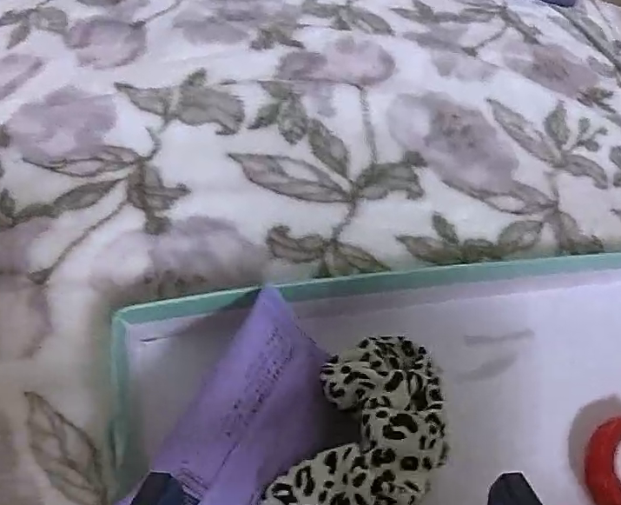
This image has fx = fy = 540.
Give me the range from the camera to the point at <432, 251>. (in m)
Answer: Approx. 0.247 m
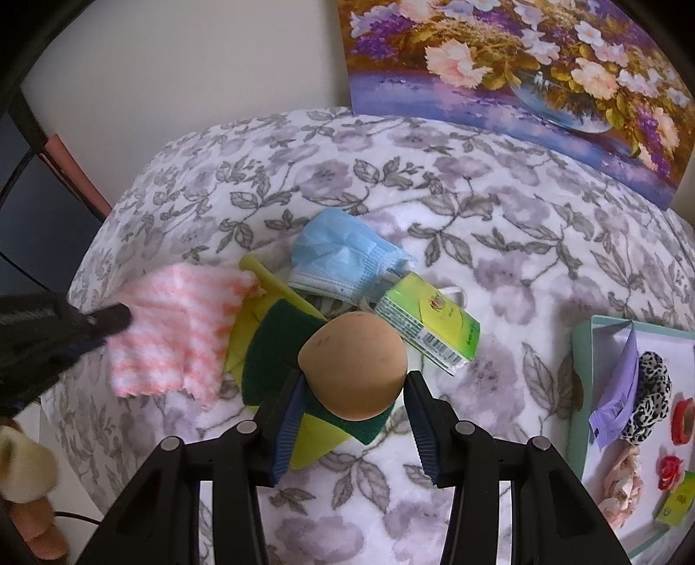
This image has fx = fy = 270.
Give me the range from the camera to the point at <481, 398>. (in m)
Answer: Approx. 0.162 m
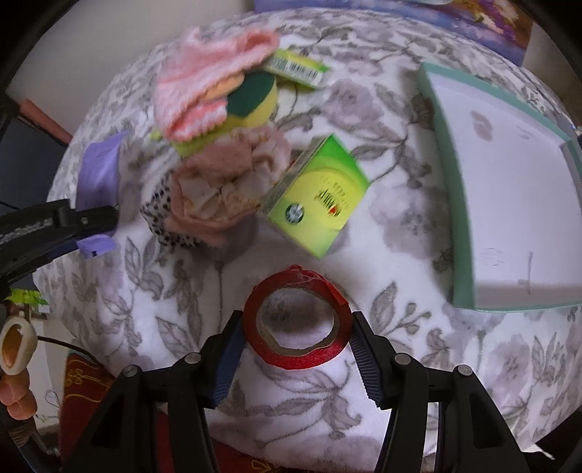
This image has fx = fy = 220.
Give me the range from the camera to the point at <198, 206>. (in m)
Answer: Approx. 0.125 m
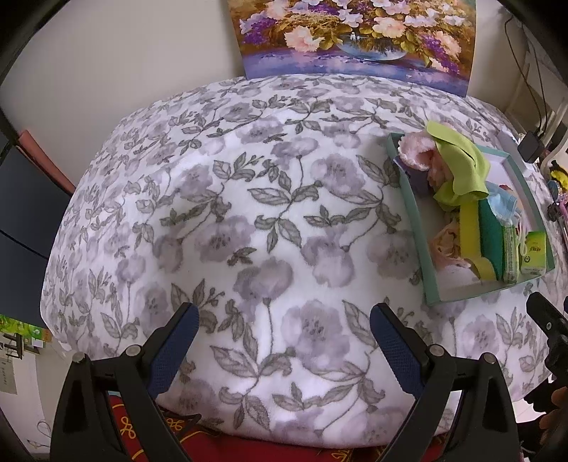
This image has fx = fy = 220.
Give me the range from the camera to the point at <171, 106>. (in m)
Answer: Approx. 0.444 m
